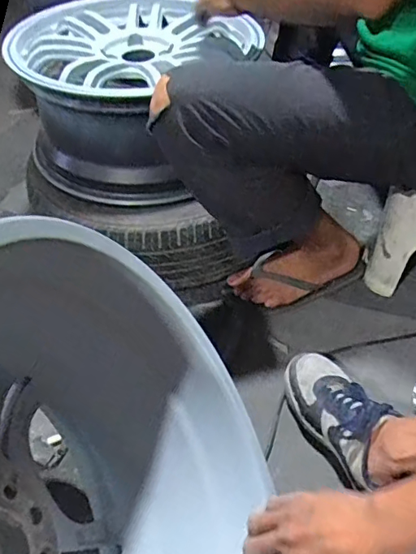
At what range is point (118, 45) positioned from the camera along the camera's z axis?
34.98 inches

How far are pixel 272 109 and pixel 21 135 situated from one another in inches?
32.13

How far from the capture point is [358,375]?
30.45 inches

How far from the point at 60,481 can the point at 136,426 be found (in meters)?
0.181

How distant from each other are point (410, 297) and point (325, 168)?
30.3 centimetres

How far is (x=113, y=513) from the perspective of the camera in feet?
1.986

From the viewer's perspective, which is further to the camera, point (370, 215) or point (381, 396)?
point (370, 215)

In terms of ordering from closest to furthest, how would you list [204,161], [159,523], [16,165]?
1. [159,523]
2. [204,161]
3. [16,165]

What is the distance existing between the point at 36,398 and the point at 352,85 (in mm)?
510

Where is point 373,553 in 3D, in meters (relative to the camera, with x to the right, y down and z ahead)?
(0.139, 0.232, 0.430)

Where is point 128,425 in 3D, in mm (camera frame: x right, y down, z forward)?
(-91, 171, 597)

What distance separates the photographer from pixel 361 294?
87.6cm

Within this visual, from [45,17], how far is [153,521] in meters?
0.855

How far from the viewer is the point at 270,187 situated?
0.681 metres

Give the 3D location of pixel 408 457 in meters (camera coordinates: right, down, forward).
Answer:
(0.226, 0.203, 0.576)

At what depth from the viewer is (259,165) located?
638 millimetres

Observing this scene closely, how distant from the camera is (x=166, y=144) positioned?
25.21 inches

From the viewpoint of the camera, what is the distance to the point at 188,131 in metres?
0.601

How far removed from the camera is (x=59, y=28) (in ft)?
2.995

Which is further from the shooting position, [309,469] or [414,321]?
[414,321]

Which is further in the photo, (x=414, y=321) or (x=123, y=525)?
(x=414, y=321)

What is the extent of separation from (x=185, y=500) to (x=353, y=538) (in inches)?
7.74

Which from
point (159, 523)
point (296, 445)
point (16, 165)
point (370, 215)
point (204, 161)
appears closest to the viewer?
point (159, 523)
